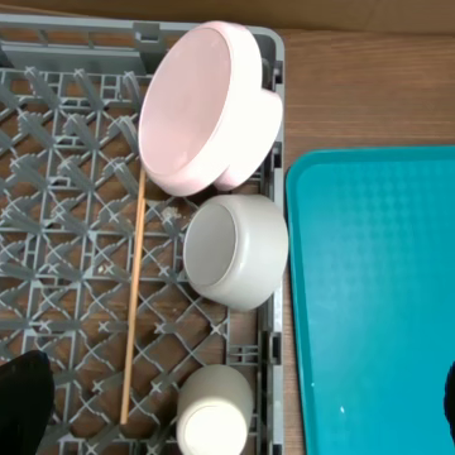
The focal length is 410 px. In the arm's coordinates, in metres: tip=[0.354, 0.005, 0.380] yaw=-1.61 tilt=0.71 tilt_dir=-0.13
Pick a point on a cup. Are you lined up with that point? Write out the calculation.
Cup: pixel (238, 240)
Going straight down, the gripper lands at: (224, 341)
Gap right in the image ≈ 0.009 m
Gap up in the image ≈ 0.088 m
Image right, in the arm's axes = (cos(yaw), sin(yaw)) = (cos(-1.61), sin(-1.61)) = (-0.039, -0.999)
Image up, in the arm's axes = (-sin(yaw), cos(yaw)) = (0.999, -0.039)
Move = gap right × image right + gap up × image up = 0.009 × (-0.039, -0.999) + 0.088 × (0.999, -0.039) = (0.088, -0.012) m
Goal = tip + move = (0.354, 0.005) + (0.088, -0.012) = (0.442, -0.007) m
Distance to move = √(0.088² + (-0.012)²) = 0.089 m
Lined up (within 0.02 m)? 0.089 ≥ 0.02, so no
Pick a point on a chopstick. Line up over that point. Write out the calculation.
Chopstick: pixel (142, 202)
Going straight down, the gripper lands at: (224, 341)
Gap right in the image ≈ -0.098 m
Gap up in the image ≈ 0.153 m
Image right, in the arm's axes = (cos(yaw), sin(yaw)) = (cos(-1.61), sin(-1.61)) = (-0.039, -0.999)
Image up, in the arm's axes = (-sin(yaw), cos(yaw)) = (0.999, -0.039)
Move = gap right × image right + gap up × image up = -0.098 × (-0.039, -0.999) + 0.153 × (0.999, -0.039) = (0.157, 0.092) m
Goal = tip + move = (0.354, 0.005) + (0.157, 0.092) = (0.511, 0.097) m
Distance to move = √(0.157² + 0.092²) = 0.182 m
Lined up to begin with (within 0.02 m)? 0.182 ≥ 0.02, so no
